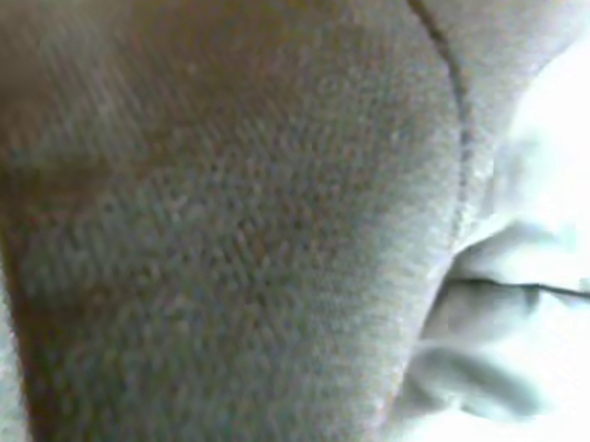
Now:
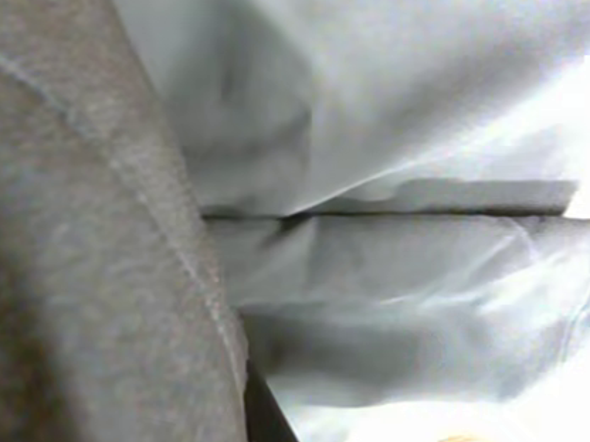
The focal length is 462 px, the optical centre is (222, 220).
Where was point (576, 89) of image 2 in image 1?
out of view
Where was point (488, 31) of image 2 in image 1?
out of view
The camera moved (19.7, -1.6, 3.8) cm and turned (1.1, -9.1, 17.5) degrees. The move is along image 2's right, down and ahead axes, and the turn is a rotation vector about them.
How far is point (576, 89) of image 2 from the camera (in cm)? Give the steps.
Match in image 1: out of view, so can't triangulate
Estimated depth ≈ 20.9 cm
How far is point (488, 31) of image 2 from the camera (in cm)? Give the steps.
Match in image 1: out of view, so can't triangulate
Estimated depth ≈ 18.9 cm
